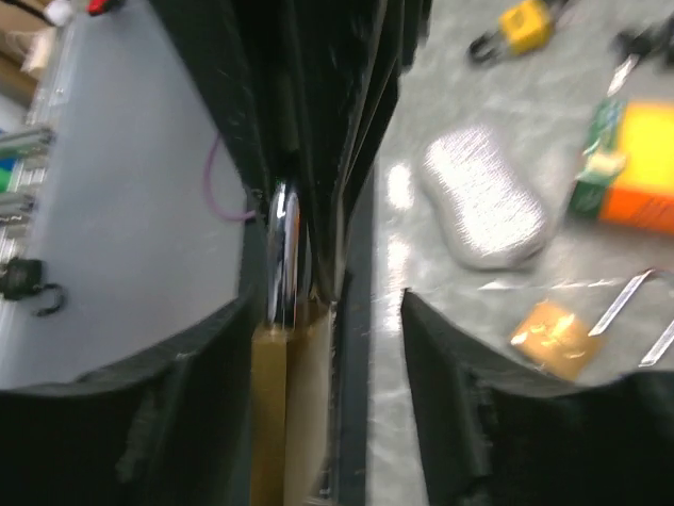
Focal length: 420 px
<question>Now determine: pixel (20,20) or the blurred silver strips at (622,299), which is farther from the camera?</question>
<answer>pixel (20,20)</answer>
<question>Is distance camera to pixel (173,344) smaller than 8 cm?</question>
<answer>no</answer>
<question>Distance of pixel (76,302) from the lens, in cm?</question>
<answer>55.8</answer>
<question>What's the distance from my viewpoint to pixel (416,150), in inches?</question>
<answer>17.6</answer>
